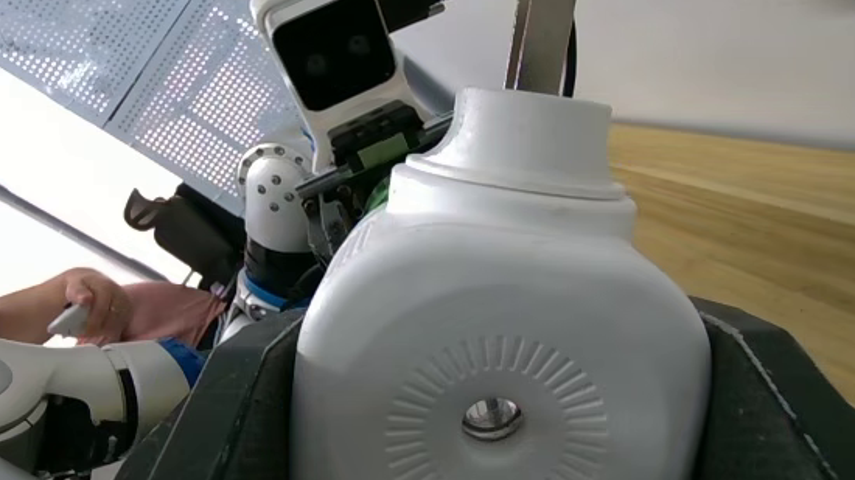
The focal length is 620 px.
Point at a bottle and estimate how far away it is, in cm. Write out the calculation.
Location: (502, 368)
Opposite edges: (301, 328), (709, 374)
Span in pixels = sqrt((709 - 301)^2 + (374 - 328)^2) = 411 px
Actual span: about 5.4 cm
Distance from the camera = focal length * actual span / span in pixels = 620 * 5.4 / 411 = 8.1 cm
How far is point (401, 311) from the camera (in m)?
0.077
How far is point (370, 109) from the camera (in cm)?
24.8
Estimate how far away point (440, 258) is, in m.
0.077
